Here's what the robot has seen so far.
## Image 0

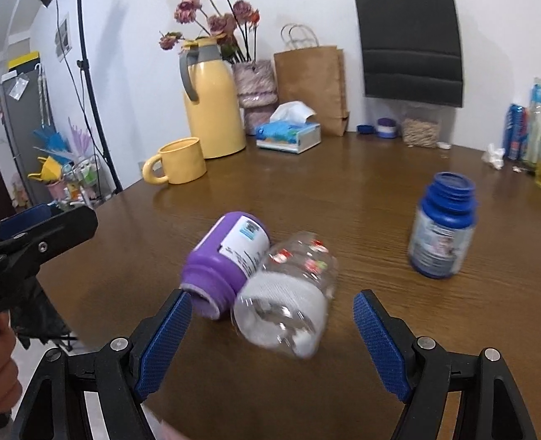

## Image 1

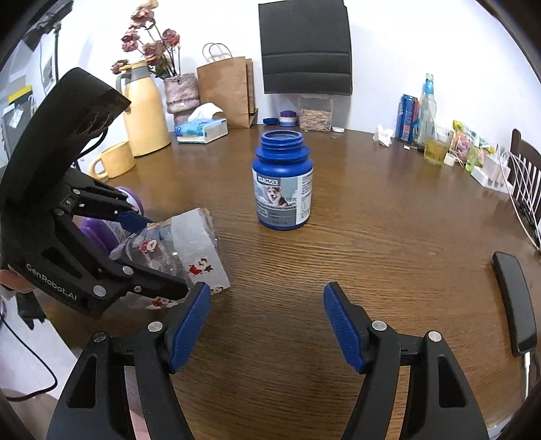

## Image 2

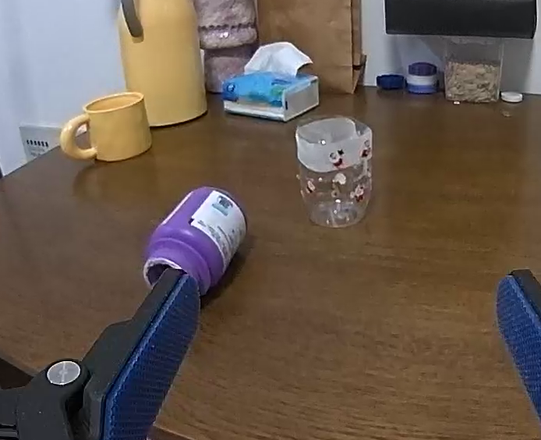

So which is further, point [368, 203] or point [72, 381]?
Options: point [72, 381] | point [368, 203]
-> point [368, 203]
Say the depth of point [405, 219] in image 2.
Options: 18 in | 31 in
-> 18 in
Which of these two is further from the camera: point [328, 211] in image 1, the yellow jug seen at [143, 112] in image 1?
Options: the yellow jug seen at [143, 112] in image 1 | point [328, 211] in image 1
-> the yellow jug seen at [143, 112] in image 1
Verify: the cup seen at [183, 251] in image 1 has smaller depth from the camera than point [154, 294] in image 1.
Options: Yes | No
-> No
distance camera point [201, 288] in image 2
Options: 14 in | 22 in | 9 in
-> 14 in
